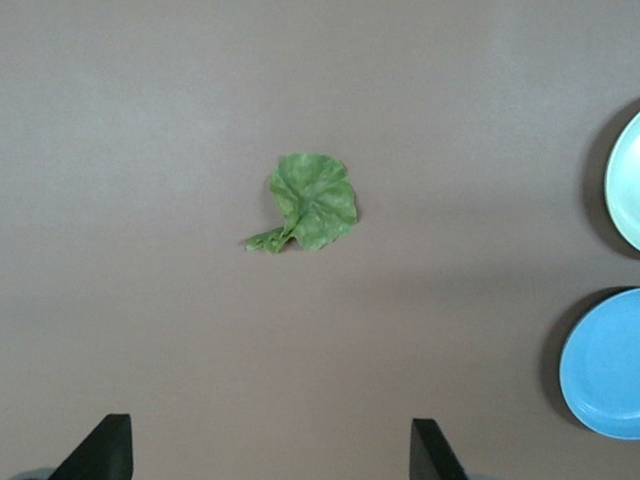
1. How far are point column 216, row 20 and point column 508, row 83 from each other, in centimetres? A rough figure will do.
Close to 33 cm.
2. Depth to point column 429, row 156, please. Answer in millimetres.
556 mm, roughly.
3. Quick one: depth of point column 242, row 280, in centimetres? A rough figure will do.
About 57 cm from the camera.
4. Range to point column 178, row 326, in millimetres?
About 575 mm from the camera.
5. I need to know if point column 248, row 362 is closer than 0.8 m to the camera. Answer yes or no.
yes
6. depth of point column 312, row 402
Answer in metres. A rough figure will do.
It's roughly 0.59 m from the lens.
